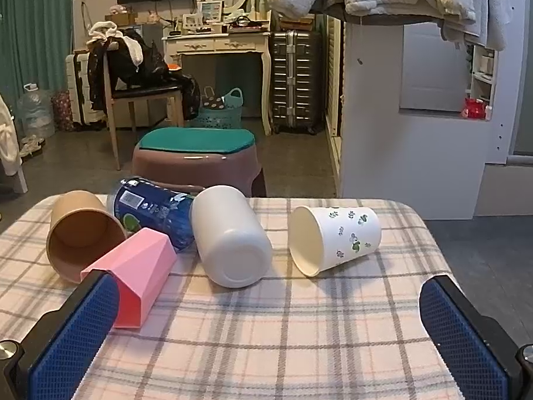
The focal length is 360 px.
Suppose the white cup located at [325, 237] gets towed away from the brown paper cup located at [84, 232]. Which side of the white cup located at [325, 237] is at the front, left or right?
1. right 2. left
1

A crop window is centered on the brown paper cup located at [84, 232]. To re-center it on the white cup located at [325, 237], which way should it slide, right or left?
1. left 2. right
2

